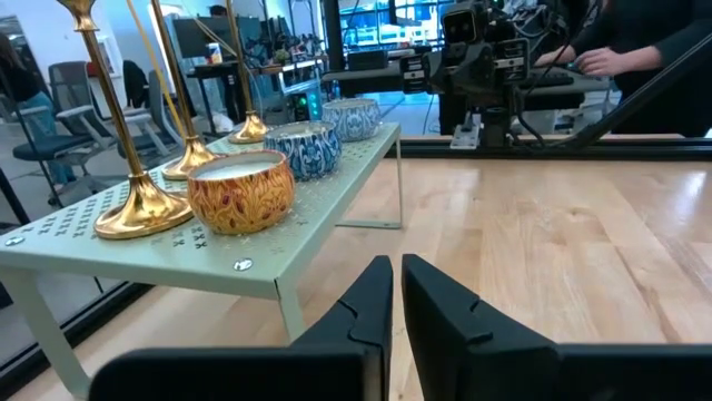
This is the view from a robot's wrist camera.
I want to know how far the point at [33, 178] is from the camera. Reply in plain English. Close to 3.01 m.
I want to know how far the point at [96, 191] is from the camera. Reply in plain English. Close to 3.15 m.
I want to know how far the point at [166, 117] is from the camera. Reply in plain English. Close to 3.22 m.
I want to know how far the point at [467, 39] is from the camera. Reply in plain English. Close to 0.50 m.
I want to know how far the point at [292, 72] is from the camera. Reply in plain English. Close to 4.94 m.
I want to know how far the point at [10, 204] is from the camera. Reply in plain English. Close to 2.38 m.
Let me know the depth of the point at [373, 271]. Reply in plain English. The depth is 0.09 m.
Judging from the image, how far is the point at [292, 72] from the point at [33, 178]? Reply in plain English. I get 3.10 m.
